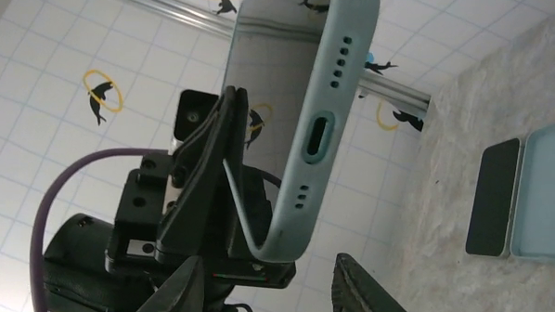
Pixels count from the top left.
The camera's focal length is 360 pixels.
Only counting the approach direction, the slab is forward of the fingertip plane by 283 mm.
Centering the tool tip on the charging port calls for a sideways translation of 10 mm to the right.
The depth of the charging port is 79 mm.
Relative to my fingers, the slab is on my right.
